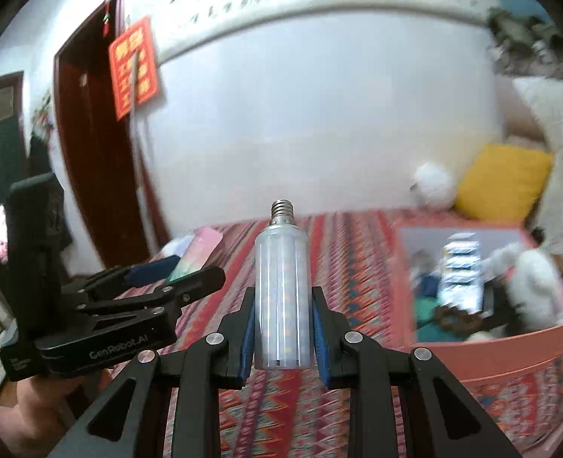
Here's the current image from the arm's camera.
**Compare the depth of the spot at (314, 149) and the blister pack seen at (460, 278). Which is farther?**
spot at (314, 149)

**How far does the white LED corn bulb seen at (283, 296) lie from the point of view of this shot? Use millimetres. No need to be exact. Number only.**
103

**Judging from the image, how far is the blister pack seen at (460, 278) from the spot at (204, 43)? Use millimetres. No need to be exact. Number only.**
1211

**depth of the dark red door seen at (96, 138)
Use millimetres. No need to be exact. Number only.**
1213

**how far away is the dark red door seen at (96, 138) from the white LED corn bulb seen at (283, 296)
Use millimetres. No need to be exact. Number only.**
1903

